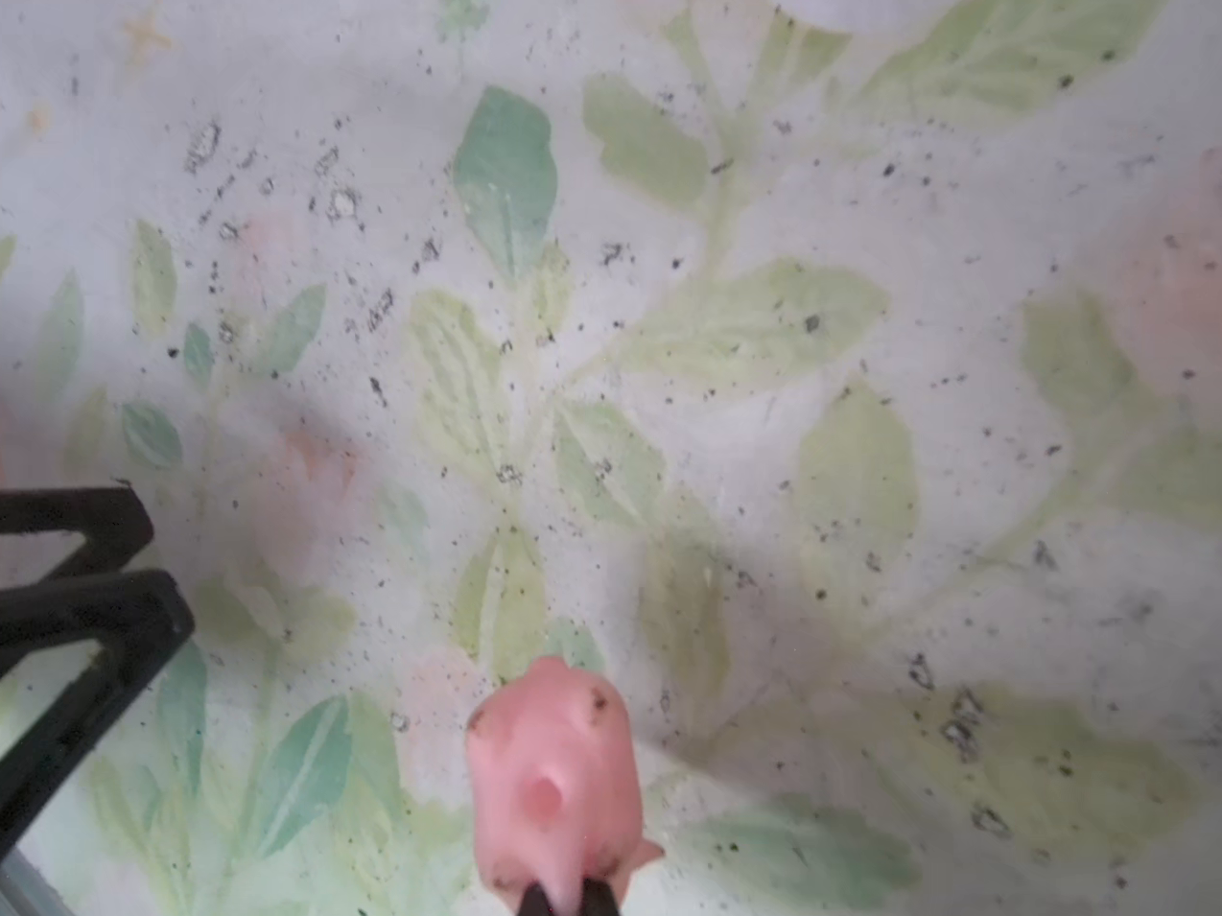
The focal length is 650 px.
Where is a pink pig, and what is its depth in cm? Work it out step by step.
Pixel: (556, 791)
Endpoints: (474, 817), (637, 776)
Size in pixels = √((637 - 474)² + (817 - 776)²) = 168 px
Real size ≈ 2.5 cm
Depth = focal length · real size / size in pixels = 650 · 2.5 / 168 = 9.7 cm
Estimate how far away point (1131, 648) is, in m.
0.12
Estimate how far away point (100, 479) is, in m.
0.23
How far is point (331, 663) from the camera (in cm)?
18.8
